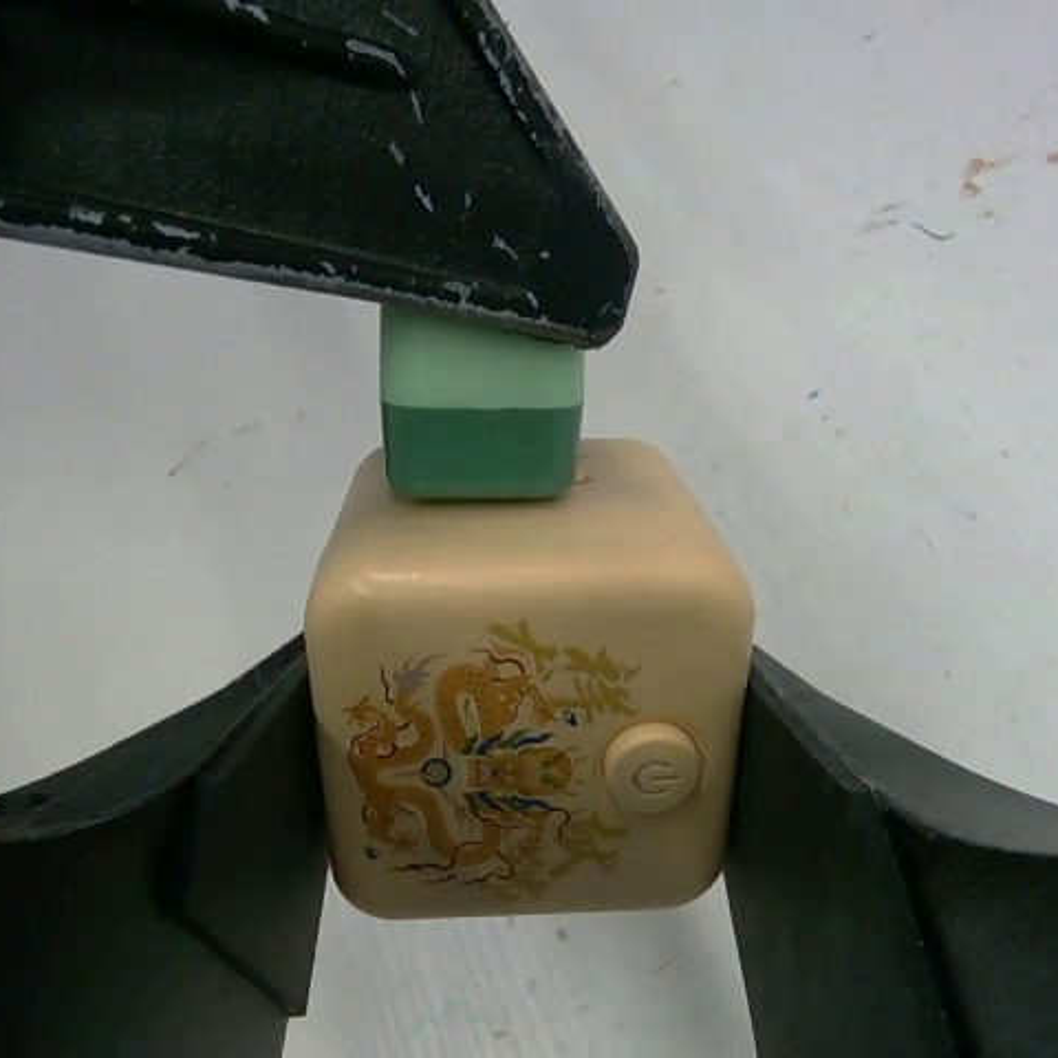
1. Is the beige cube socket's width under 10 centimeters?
Yep.
